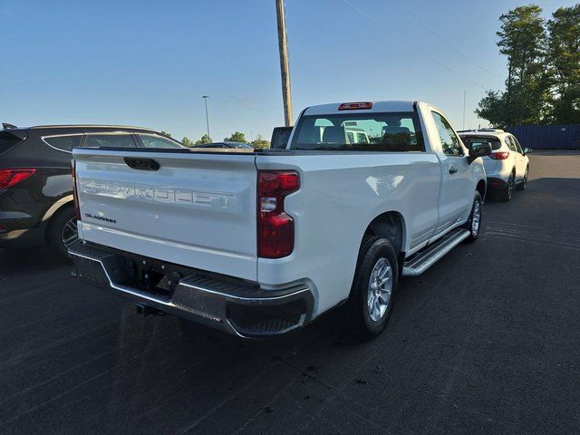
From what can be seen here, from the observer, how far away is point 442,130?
4.76 m

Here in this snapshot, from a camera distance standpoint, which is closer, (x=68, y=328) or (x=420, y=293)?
(x=68, y=328)

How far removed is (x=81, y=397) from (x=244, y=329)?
1.24 m

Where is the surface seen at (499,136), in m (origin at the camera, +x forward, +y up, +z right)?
(9.96, 2.00, 5.17)

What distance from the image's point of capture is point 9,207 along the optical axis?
4.74 m

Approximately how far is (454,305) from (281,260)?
7.98 ft

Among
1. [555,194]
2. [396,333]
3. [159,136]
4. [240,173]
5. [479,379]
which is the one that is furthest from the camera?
[555,194]

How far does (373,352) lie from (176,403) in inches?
57.3

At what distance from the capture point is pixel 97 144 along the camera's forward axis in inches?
234

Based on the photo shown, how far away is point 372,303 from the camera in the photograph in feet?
10.5

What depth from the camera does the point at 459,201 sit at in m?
5.09

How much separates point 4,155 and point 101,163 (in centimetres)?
266

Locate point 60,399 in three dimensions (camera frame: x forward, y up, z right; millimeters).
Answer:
(2559, -1149, -1453)

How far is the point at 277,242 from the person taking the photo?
2186 millimetres

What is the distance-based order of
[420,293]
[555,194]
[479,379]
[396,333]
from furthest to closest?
[555,194] → [420,293] → [396,333] → [479,379]

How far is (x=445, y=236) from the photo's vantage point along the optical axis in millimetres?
5270

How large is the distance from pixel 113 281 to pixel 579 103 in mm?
51764

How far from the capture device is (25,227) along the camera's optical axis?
4883 mm

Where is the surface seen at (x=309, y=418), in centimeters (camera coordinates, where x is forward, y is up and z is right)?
(235, -117, 11)

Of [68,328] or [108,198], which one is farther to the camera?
[68,328]

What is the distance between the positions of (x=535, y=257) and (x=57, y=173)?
6.33 meters

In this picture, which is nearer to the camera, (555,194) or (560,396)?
(560,396)

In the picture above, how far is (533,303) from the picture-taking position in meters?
3.93
